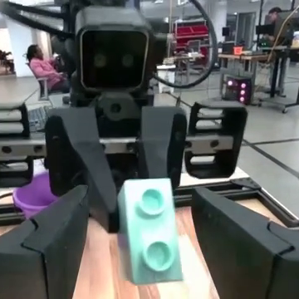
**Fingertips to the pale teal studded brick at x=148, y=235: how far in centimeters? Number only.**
2.7

